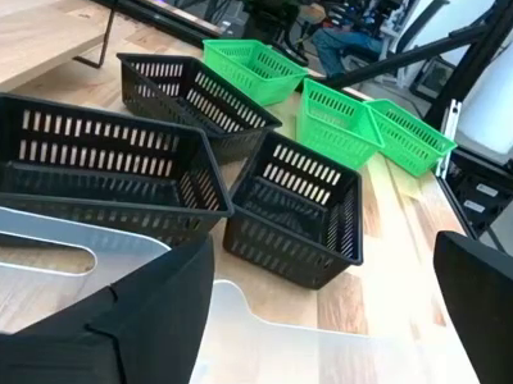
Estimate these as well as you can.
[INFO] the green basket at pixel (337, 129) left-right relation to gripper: right
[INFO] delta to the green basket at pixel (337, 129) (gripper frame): right: 5.4 centimeters, then down: 6.6 centimeters, then forward: 42.3 centimeters
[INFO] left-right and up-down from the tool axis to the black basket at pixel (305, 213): right: 0.9 centimeters, then down: 12.6 centimeters
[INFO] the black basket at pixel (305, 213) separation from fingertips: 32.7 centimeters
